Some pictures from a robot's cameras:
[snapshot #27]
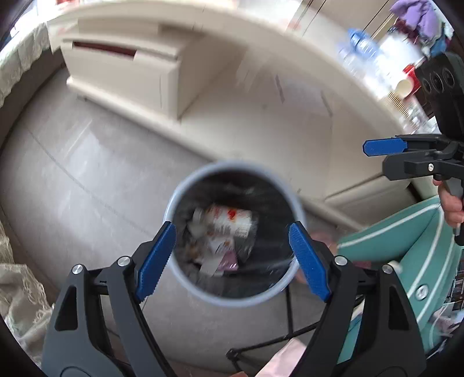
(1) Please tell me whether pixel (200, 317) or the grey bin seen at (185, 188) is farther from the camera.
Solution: pixel (200, 317)
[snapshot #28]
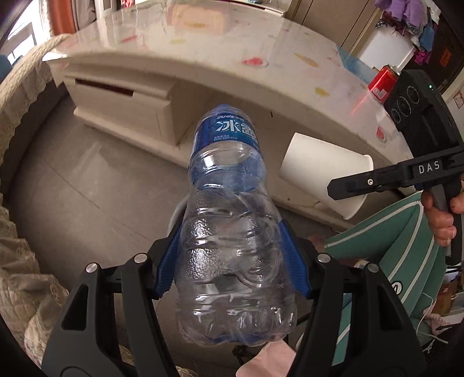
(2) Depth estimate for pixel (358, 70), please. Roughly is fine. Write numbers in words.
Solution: forty-three centimetres
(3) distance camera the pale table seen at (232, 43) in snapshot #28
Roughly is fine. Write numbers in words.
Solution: twenty-nine centimetres
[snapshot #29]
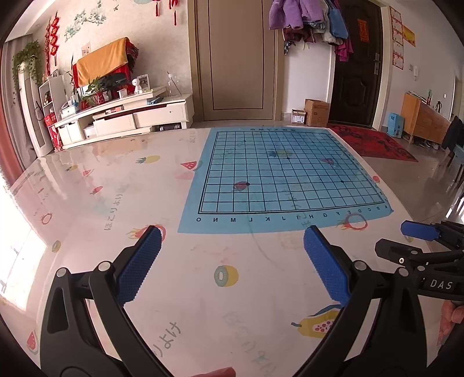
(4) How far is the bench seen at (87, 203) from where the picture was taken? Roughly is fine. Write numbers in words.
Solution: twenty-five centimetres
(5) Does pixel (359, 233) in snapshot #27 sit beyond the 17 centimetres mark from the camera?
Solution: yes
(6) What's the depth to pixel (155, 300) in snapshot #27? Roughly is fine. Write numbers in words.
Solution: thirty-seven centimetres
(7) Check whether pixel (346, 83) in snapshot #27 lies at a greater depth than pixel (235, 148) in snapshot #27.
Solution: no
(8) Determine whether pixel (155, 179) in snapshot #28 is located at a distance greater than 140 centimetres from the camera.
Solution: no
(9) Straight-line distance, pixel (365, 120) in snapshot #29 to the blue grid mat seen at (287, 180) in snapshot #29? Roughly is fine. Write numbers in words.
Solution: two hundred forty-seven centimetres
